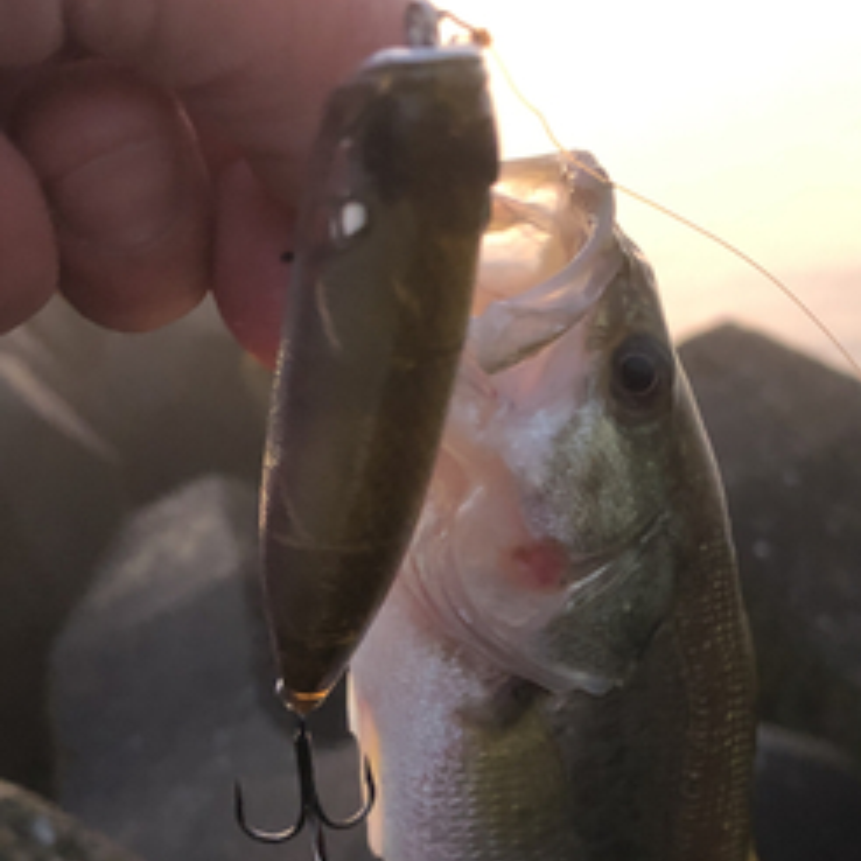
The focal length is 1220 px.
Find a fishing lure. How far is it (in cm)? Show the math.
Pixel: (369, 358)
Edge pixels: (278, 841), (432, 8)
Size in the image = √((432 - 278)² + (841 - 8)²) = 847 px
True size ≈ 7.1 cm
Distance from the camera = focal length · true size / size in the image = 1220 · 7.1 / 847 = 10.2 cm
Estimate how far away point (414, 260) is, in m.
0.100
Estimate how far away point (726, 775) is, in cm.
18.8
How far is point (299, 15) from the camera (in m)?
0.171
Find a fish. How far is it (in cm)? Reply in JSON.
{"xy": [572, 712], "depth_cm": 17.8}
